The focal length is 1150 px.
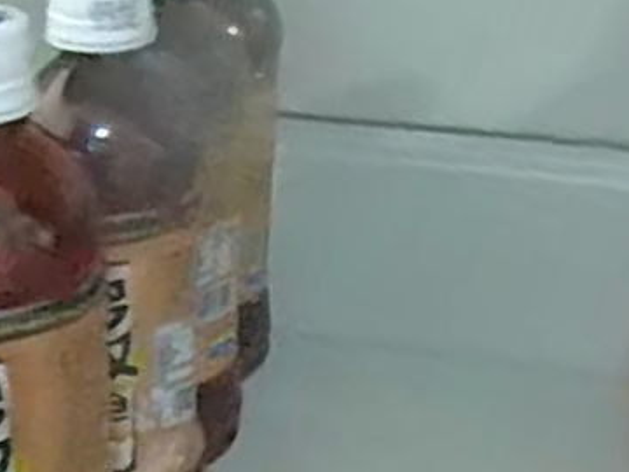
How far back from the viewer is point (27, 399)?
29.8cm

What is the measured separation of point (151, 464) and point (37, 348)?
106mm

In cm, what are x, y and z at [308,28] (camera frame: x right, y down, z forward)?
(-0.4, -12.0, 67.6)

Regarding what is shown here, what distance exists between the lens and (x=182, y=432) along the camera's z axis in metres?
0.39

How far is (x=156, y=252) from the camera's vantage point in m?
0.36

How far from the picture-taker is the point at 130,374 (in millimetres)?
367

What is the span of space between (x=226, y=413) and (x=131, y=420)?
96 millimetres

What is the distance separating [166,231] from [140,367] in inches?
1.83

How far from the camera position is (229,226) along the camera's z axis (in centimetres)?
44.3

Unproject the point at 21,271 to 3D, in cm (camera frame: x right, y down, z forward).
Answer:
(-7.7, 0.9, 29.7)

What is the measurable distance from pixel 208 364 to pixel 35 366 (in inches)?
6.23

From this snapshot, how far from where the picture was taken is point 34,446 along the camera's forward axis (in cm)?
30.6

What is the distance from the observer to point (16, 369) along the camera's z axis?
29.2 cm

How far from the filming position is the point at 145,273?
0.36 m

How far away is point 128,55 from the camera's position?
352mm

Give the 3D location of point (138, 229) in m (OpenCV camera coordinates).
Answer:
(-0.054, -0.002, 0.350)
